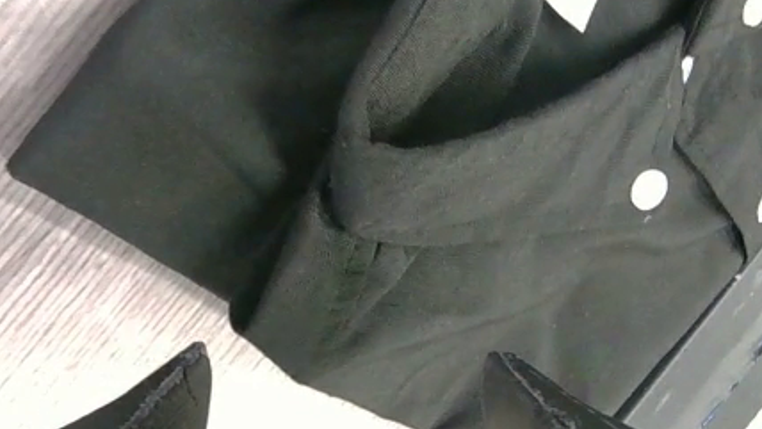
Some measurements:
Is the white buttons located at column 650, row 189 positioned to the left or right of the gripper in this frame? Tell me briefly.
My answer: right.
How far does the TCP still need to travel forward to reach the level of the white buttons located at column 650, row 189? Measure in inches. Tell me briefly.
Estimated 2.9 inches.
